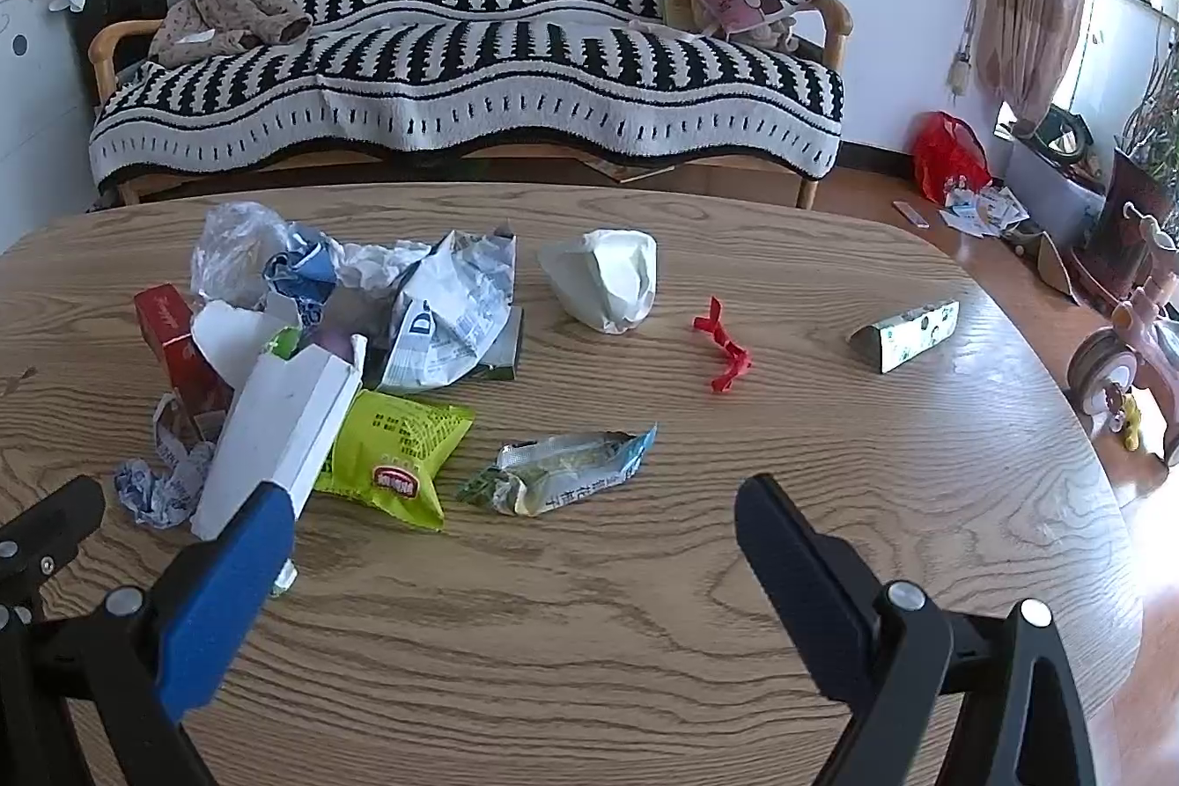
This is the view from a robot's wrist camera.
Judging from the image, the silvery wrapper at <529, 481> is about 9 centimeters long.
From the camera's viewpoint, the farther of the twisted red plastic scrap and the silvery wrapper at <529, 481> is the twisted red plastic scrap.
